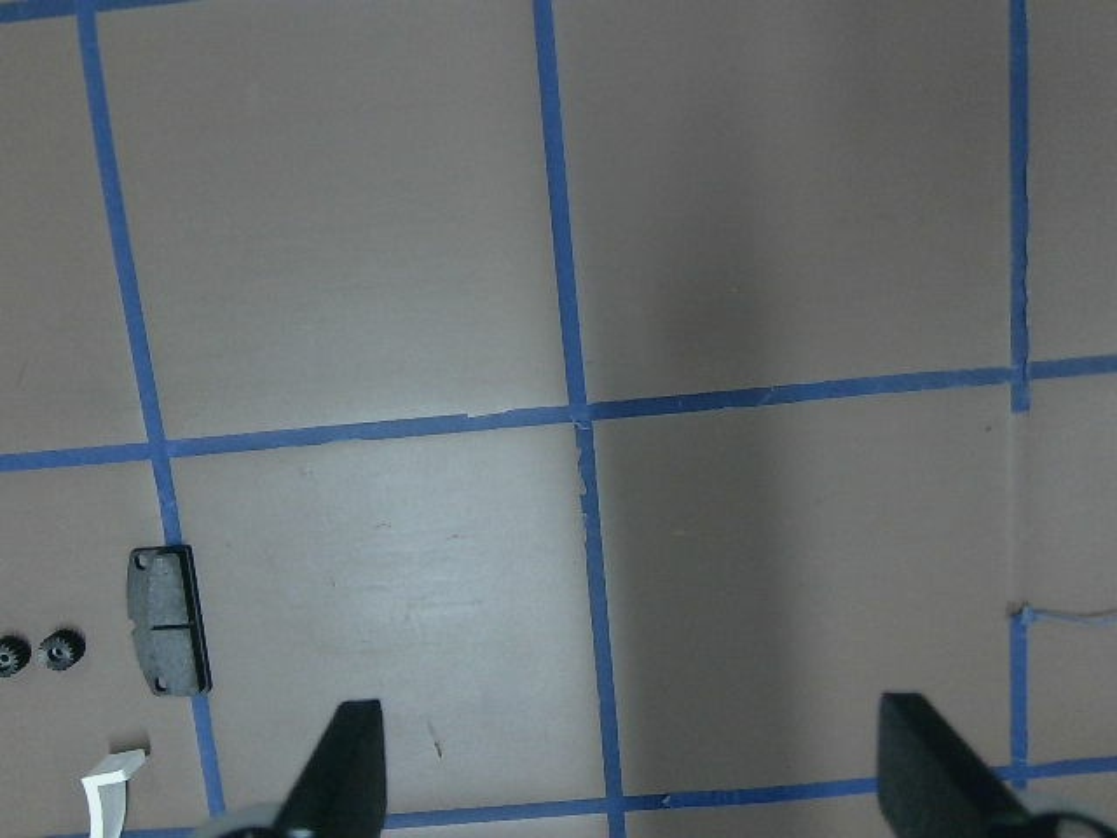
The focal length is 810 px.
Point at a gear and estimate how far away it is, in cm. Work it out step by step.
Location: (63, 646)
Endpoints: (44, 666), (78, 633)
Apparent span = sqrt((78 - 44)^2 + (666 - 633)^2) = 47 px
Physical span ≈ 2.7 cm
Distance from the camera = focal length * physical span / apparent span = 810 * 2.7 / 47 = 46.5 cm
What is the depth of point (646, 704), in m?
0.478
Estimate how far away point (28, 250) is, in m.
0.441
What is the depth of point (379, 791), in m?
0.141
